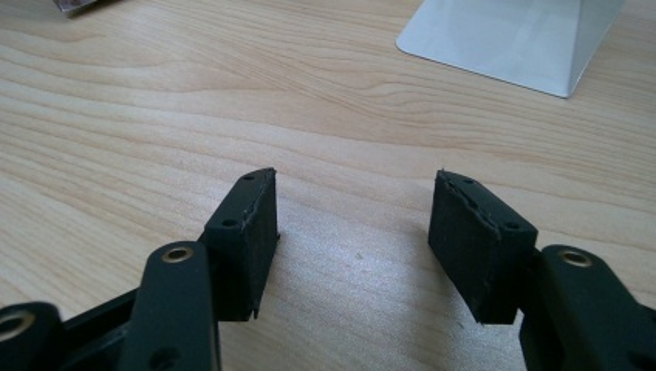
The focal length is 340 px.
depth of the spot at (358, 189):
119 mm.
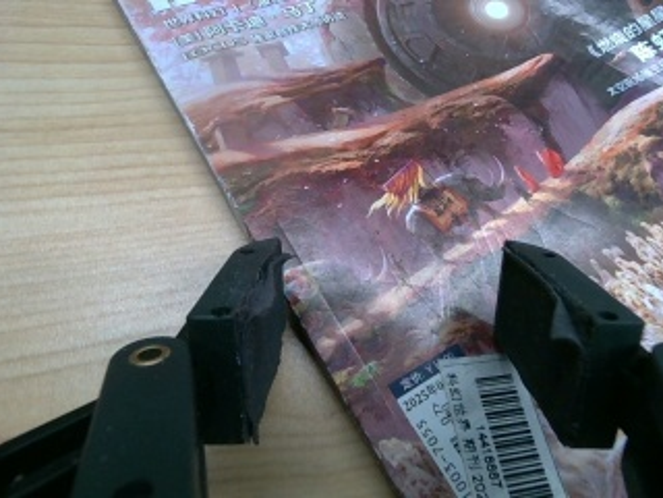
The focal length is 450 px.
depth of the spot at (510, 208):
115 mm.
